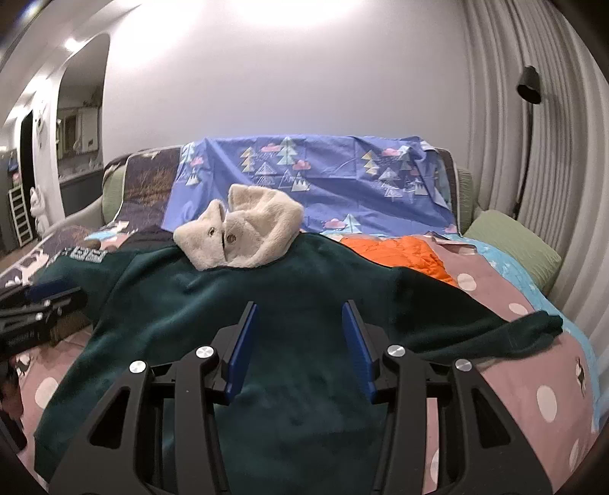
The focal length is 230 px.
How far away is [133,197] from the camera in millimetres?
1159

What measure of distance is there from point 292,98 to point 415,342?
136.3 cm

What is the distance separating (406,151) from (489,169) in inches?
25.40

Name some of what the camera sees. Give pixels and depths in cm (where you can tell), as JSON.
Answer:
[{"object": "floor lamp", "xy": [530, 85]}, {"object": "orange garment", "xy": [400, 251], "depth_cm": 48.6}, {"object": "pink dotted cover", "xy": [533, 381]}, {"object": "green pillow", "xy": [510, 244]}]

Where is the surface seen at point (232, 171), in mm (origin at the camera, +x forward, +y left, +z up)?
(1105, 358, 399)

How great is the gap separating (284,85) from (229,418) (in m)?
1.490

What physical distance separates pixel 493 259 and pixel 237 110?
59.08 inches

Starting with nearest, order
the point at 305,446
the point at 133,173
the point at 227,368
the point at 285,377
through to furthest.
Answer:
the point at 227,368 → the point at 305,446 → the point at 285,377 → the point at 133,173

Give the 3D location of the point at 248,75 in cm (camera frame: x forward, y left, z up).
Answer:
(110.7, 33.4, 106.1)

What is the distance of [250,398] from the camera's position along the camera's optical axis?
25.1 centimetres

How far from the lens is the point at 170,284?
1.257 ft

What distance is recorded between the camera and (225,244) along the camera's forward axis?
0.390m

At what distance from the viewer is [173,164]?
1.141 m

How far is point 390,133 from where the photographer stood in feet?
4.036

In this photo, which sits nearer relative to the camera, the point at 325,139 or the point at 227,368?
the point at 227,368

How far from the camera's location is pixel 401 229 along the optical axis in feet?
3.354

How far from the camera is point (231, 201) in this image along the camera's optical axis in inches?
18.85

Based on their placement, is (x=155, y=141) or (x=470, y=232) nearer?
(x=470, y=232)
